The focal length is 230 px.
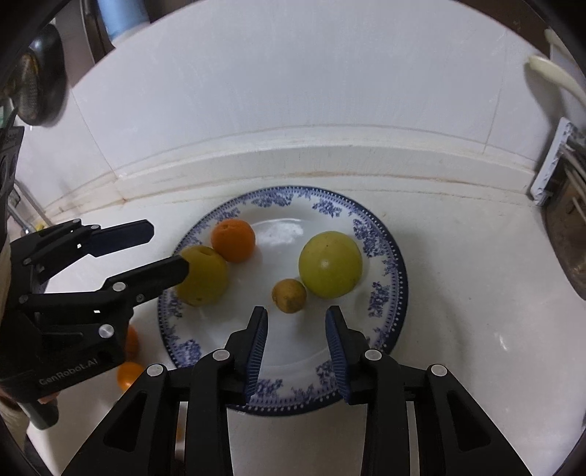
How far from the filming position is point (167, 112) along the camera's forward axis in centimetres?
20.7

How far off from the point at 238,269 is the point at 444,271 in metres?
0.189

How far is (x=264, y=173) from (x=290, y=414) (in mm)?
257

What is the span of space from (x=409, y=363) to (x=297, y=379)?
8.2cm

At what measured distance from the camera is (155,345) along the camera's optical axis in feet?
0.536

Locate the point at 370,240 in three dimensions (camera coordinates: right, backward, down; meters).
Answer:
(0.064, -0.190, -0.010)

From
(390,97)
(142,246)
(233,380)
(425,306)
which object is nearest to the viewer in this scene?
(233,380)

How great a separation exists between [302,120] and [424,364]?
10.39 inches

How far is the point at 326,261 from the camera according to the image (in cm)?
15.0

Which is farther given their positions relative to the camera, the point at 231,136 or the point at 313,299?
the point at 231,136

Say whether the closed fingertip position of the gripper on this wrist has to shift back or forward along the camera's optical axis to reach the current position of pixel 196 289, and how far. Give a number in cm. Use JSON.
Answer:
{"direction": "forward", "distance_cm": 2.4}

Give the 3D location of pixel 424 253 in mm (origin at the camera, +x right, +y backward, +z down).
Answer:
(120, -188, 2)

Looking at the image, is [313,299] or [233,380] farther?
[313,299]

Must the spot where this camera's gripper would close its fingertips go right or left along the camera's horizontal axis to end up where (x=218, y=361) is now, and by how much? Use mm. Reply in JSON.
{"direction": "left", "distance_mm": 29}

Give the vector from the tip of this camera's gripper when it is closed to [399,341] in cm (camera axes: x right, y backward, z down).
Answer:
(7.6, -1.8, 3.1)

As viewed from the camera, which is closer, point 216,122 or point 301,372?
point 301,372

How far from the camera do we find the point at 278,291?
0.153m

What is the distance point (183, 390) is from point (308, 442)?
0.107 meters

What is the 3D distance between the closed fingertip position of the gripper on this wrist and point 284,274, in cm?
6.4

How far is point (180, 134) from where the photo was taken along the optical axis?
23.6 centimetres

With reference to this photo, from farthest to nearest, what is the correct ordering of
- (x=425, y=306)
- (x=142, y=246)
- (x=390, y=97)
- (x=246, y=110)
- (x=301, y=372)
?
(x=142, y=246) → (x=246, y=110) → (x=390, y=97) → (x=425, y=306) → (x=301, y=372)

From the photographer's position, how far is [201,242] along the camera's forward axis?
0.215 meters

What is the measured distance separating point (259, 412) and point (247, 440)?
3.2 cm

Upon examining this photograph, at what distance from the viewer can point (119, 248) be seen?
4.79 inches

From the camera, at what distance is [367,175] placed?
0.258m

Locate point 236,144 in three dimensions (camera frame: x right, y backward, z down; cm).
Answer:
(-7.5, -24.8, -13.3)

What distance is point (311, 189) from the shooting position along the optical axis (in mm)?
234
